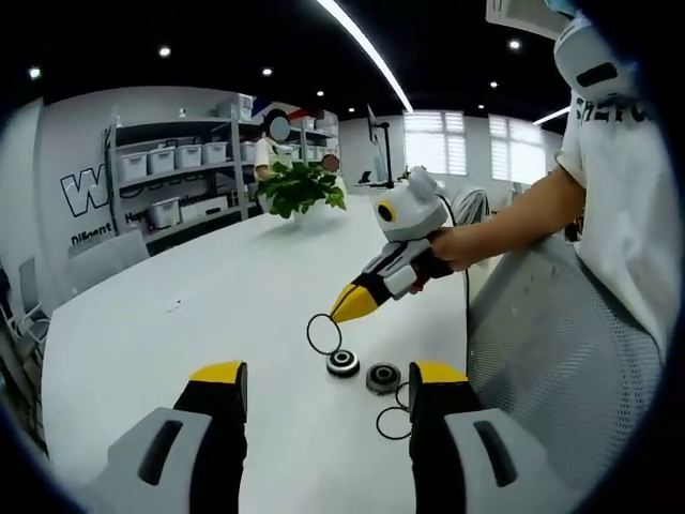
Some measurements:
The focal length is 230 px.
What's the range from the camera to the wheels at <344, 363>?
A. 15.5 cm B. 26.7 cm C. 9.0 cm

B

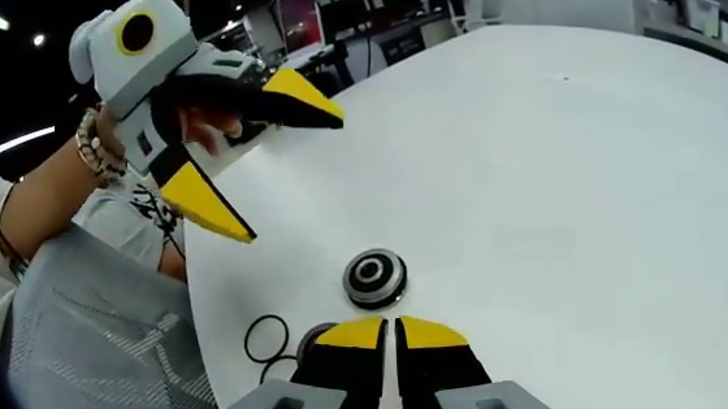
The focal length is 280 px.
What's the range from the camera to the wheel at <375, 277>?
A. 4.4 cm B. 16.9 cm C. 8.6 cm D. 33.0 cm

B

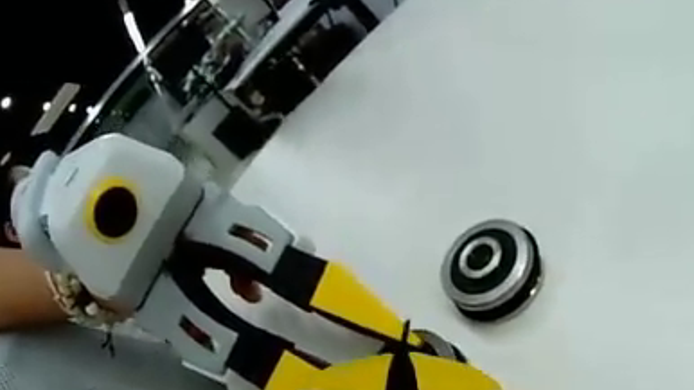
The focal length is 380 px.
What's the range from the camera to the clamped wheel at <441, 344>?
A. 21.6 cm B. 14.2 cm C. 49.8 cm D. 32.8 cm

B

